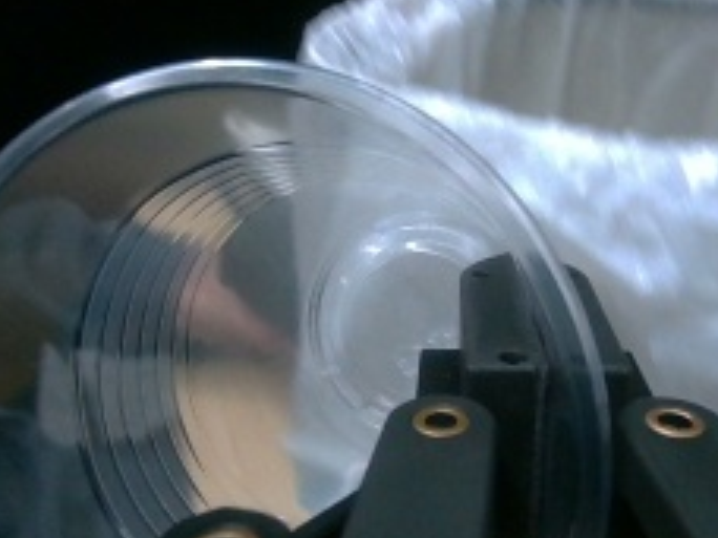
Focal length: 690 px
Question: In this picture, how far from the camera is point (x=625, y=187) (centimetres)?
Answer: roughly 13 cm

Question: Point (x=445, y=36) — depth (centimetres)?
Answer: roughly 27 cm

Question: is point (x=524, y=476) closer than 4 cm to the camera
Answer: no

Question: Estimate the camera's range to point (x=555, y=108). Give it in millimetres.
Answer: roughly 316 mm

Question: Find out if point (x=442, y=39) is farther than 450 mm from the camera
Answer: no

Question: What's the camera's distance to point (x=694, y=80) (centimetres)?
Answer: roughly 28 cm

